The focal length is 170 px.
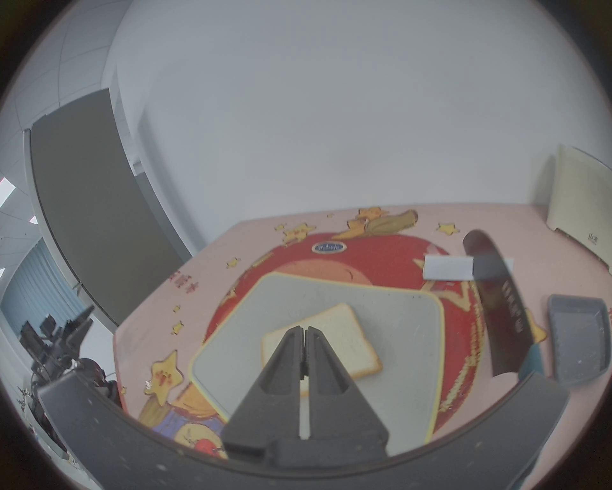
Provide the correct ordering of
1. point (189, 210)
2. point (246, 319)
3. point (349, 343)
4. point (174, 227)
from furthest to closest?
1. point (174, 227)
2. point (189, 210)
3. point (246, 319)
4. point (349, 343)

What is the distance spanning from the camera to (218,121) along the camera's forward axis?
0.383 m

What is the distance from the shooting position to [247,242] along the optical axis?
39.4cm

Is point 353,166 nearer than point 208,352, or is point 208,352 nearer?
point 208,352

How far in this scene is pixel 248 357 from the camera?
0.485ft

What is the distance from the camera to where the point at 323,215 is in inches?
15.41

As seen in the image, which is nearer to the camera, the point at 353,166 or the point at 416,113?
the point at 416,113

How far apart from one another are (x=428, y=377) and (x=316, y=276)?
0.557ft

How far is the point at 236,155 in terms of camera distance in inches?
16.92

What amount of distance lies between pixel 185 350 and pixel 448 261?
341 mm

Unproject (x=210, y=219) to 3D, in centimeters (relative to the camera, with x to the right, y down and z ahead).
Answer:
(-42.5, -11.5, 67.2)

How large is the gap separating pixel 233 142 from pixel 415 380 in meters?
0.590

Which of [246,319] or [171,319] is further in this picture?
[171,319]

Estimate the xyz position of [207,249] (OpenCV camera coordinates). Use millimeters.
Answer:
(-295, 12, 456)

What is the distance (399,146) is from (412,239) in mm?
184

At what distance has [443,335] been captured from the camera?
105mm

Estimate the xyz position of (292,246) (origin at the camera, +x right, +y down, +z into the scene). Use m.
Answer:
(-0.024, 0.002, 0.314)

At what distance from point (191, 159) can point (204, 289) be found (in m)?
0.535

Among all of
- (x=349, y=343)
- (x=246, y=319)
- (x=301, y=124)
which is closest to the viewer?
(x=349, y=343)

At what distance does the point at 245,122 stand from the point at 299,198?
257 mm

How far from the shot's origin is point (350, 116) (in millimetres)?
266

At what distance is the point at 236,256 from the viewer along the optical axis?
0.357 meters

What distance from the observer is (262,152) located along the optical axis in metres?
0.393
